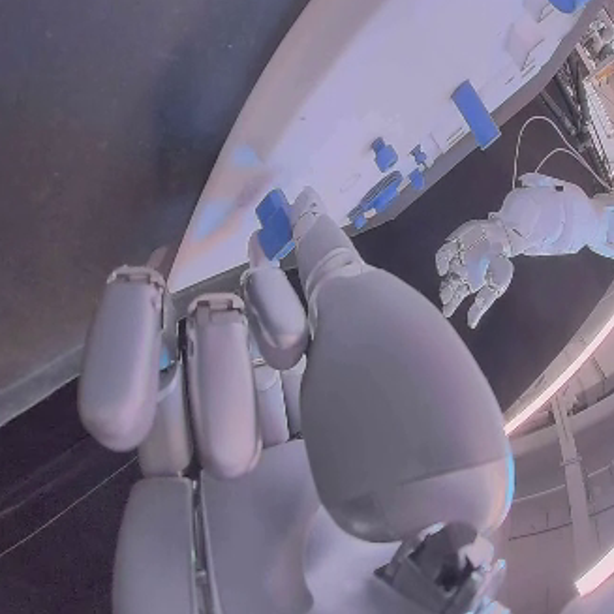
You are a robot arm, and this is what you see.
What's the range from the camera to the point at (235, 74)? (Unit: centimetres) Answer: About 7 centimetres
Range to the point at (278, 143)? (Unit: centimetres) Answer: About 8 centimetres
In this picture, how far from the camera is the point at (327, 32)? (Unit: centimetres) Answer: About 6 centimetres
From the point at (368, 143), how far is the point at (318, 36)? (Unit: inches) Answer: About 3 inches
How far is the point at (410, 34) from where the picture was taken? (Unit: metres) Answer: About 0.06 metres
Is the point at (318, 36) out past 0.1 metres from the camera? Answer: Nope
